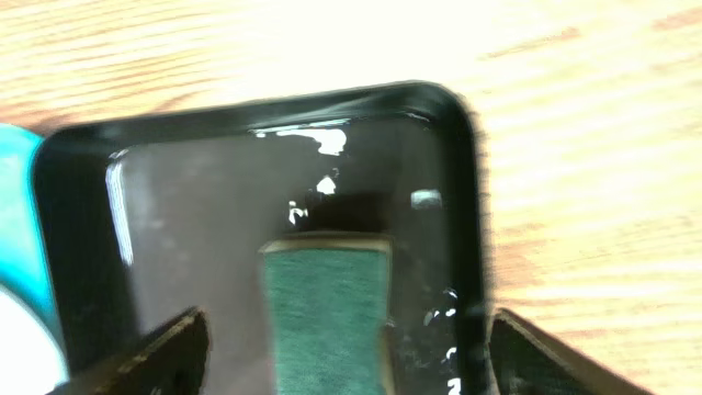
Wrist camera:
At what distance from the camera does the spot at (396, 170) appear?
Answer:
That's 17.6 cm.
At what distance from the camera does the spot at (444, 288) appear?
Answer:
That's 18.1 cm.
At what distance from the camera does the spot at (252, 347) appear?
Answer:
That's 19.3 cm.
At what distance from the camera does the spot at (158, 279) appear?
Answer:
That's 19.2 cm.
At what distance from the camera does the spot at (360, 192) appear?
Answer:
That's 17.9 cm.
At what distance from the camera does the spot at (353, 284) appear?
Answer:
That's 15.4 cm.
